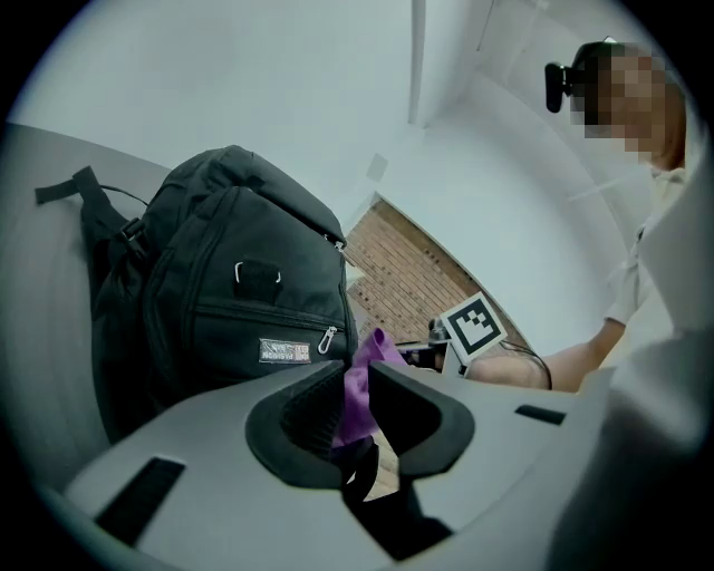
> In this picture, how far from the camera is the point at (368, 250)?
approximately 167.7 cm
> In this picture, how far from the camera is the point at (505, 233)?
approximately 126.2 cm
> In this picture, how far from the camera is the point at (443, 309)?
approximately 157.4 cm
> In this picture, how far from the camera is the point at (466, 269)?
approximately 138.1 cm
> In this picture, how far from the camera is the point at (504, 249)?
approximately 128.0 cm
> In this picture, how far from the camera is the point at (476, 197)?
approximately 129.0 cm
